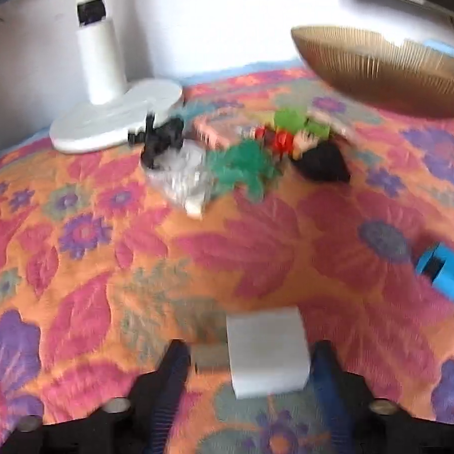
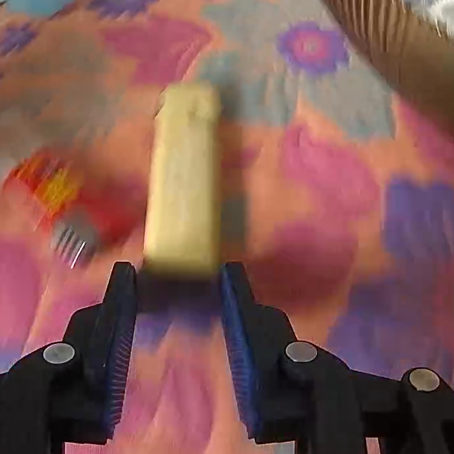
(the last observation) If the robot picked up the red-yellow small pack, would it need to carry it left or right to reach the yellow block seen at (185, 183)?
Right
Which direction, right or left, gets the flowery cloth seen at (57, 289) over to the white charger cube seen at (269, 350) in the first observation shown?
Right
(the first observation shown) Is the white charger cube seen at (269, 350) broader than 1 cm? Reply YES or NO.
YES
